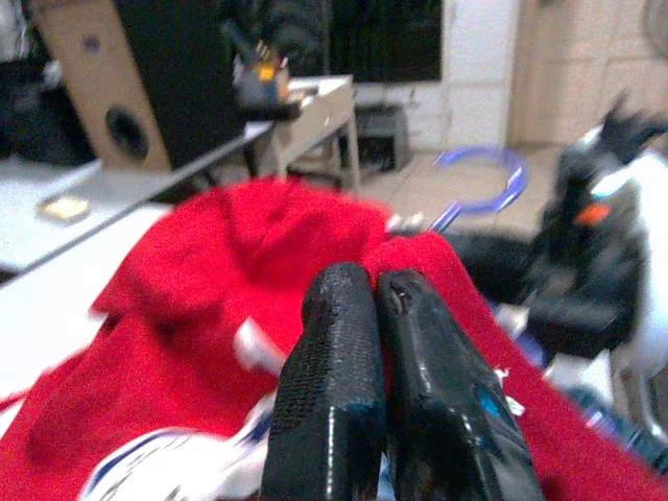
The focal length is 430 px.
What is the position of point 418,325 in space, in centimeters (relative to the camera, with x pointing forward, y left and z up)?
(6.9, -1.3, -1.2)

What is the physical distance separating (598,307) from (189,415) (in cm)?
20.3

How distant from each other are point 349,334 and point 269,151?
1.15 m

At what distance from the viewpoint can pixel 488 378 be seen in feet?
0.21

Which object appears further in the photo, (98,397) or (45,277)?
(45,277)

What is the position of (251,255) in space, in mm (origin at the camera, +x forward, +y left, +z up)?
(263, 54, -3)

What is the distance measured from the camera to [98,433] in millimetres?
222

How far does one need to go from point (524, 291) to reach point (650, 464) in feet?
0.66

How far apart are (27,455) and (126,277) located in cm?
11.0

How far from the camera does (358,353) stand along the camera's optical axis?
0.203ft

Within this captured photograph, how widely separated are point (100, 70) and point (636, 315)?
990mm

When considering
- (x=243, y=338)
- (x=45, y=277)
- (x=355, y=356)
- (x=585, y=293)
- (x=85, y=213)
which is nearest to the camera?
(x=355, y=356)

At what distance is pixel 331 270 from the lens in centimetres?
8.5

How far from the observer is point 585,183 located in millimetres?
154

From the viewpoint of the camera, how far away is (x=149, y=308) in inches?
9.87

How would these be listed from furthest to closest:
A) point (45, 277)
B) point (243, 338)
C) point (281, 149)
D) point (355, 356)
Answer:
point (281, 149)
point (45, 277)
point (243, 338)
point (355, 356)

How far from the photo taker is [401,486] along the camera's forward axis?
60 mm

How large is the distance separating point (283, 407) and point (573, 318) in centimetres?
13.5

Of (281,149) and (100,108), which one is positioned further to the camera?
(281,149)

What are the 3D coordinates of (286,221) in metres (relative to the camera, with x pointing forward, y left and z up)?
(0.264, 0.032, 0.018)

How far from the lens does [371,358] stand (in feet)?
0.20

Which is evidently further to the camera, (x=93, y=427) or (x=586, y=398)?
(x=586, y=398)

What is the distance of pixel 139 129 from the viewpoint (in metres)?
0.88
